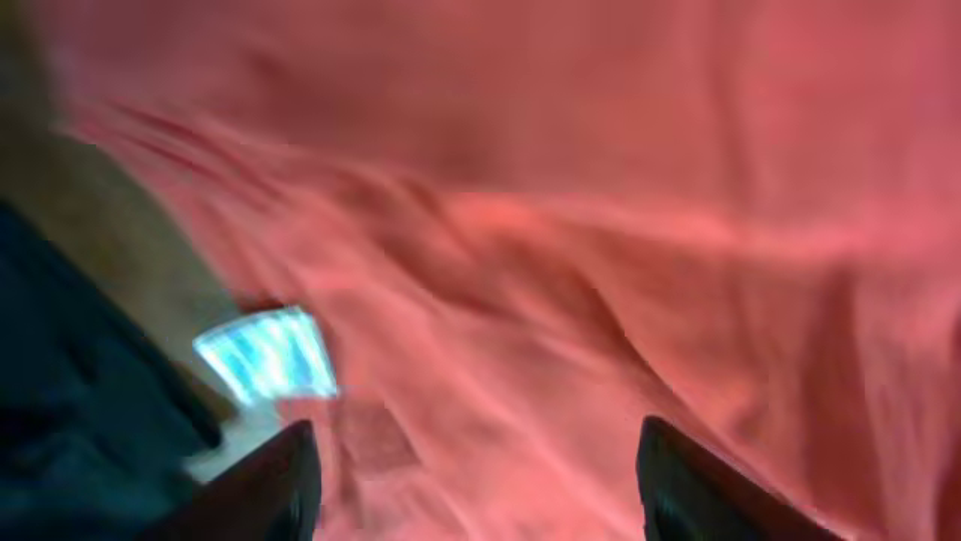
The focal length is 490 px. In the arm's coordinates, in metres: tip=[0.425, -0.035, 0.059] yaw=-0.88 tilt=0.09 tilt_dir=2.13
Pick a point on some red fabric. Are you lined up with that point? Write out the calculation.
Red fabric: pixel (595, 205)
Spot straight below the gripper: (498, 289)
Gap right in the picture ≈ 0.026 m
Gap up in the picture ≈ 0.029 m
Picture right, in the arm's axes = (cos(yaw), sin(yaw)) = (cos(-0.88), sin(-0.88)) = (0.637, -0.771)
Picture up, in the arm's axes = (-sin(yaw), cos(yaw)) = (0.771, 0.637)
Move = gap right · picture right + gap up · picture up = 0.026 · (0.637, -0.771) + 0.029 · (0.771, 0.637) = (0.039, -0.002) m
New position = tip + move = (0.425, -0.035) + (0.039, -0.002) = (0.464, -0.037) m
Length of the move = √(0.039² + (-0.002)²) = 0.039 m
Lined up (within 0.02 m)? 0.039 ≥ 0.02, so no
